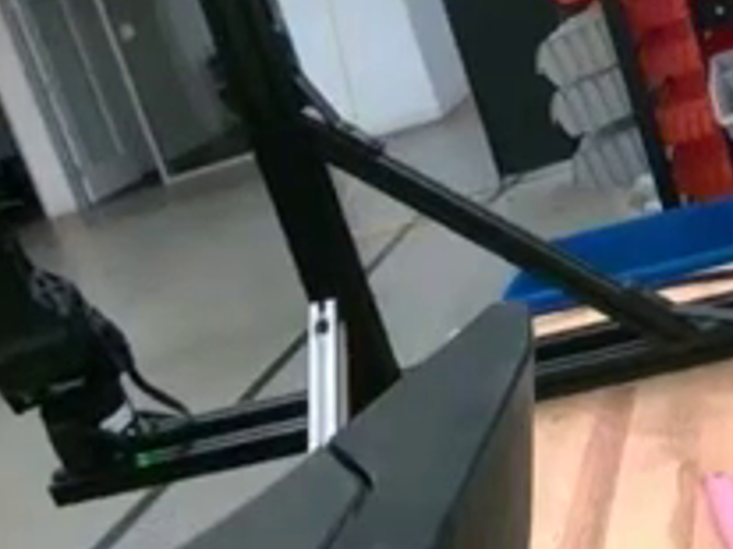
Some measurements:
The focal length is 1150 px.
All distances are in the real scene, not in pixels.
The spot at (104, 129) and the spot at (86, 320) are 5.07 m apart.
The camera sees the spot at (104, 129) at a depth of 5.80 m.
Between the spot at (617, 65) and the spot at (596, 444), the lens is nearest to the spot at (596, 444).
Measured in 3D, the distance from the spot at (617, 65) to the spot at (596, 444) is 1.96 m.
